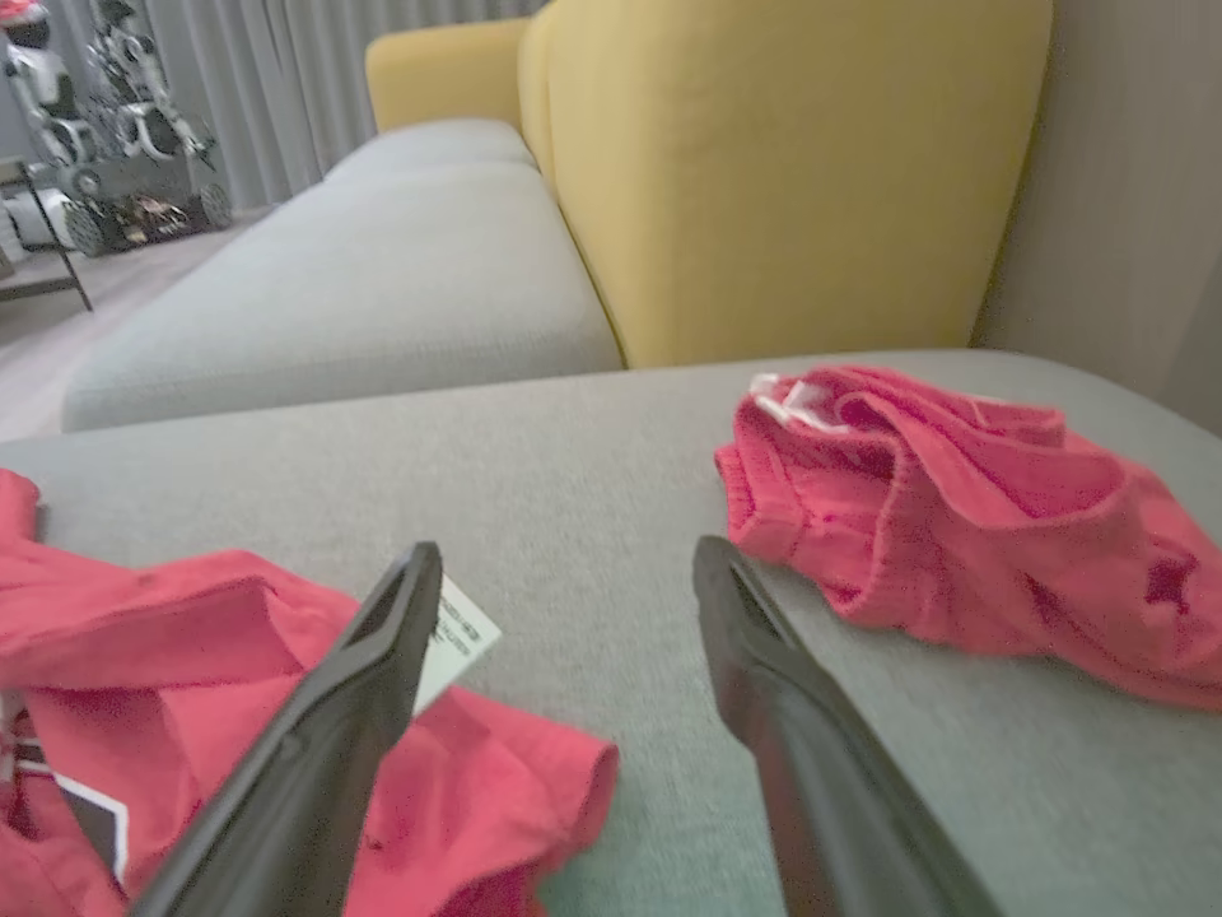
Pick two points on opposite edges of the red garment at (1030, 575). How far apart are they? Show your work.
Physical size ≈ 7.3 cm
Edges: (1010, 655), (1068, 428)
Size in pixels = √((1068 - 1010)² + (655 - 428)²) = 234 px
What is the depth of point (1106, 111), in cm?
42.9
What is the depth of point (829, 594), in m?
0.22
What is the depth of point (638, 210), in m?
0.54
